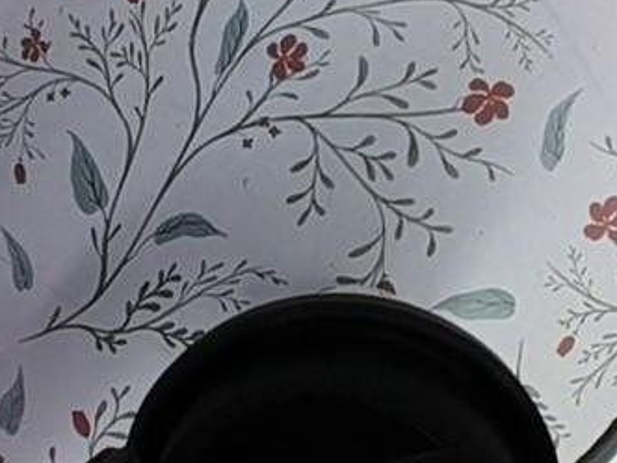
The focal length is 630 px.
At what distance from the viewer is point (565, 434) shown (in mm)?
221

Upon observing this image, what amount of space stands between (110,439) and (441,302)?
0.141m

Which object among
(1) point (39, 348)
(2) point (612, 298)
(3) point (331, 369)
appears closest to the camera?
(3) point (331, 369)

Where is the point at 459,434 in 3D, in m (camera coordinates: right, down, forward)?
(0.026, 0.036, 0.107)

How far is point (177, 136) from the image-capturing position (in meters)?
0.227

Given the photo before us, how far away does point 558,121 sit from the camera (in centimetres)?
21.3

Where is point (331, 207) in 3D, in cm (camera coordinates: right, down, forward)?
(0.8, -0.9, 22.3)

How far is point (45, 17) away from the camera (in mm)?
229

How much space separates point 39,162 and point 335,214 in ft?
0.384

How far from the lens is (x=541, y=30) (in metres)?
0.211

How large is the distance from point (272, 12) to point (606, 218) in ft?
0.474

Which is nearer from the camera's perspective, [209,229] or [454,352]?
[454,352]

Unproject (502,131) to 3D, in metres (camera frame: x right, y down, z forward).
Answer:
(0.069, -0.035, 0.216)

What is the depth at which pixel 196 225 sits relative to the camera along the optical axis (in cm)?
22.9

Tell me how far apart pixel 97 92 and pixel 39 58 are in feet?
0.100

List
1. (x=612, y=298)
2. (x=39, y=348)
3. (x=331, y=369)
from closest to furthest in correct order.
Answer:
(x=331, y=369) < (x=612, y=298) < (x=39, y=348)

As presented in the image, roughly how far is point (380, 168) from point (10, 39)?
157 millimetres

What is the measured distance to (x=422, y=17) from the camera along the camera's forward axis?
215mm

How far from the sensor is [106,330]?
0.235m

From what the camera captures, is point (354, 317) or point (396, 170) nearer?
point (354, 317)

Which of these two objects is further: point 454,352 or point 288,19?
point 288,19

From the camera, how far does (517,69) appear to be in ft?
0.700

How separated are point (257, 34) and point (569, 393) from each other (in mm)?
177
